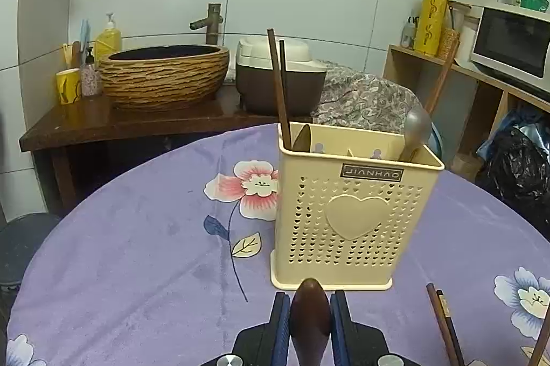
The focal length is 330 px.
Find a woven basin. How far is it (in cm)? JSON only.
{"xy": [164, 75], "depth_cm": 67.9}
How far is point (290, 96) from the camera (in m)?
0.772
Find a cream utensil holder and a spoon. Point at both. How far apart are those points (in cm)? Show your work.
Cream utensil holder: at (350, 209), depth ≈ 28.2 cm
Spoon: at (418, 124), depth ≈ 29.3 cm
Gap across the image ≈ 10.6 cm
Depth gap = 29.3 - 28.2 = 1.1 cm
Distance = √(gap across the image² + depth gap²) = √(10.6² + 1.1²) = 10.7 cm
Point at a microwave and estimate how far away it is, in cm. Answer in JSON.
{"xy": [535, 51], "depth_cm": 72.4}
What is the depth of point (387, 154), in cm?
32.9
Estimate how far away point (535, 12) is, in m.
0.681
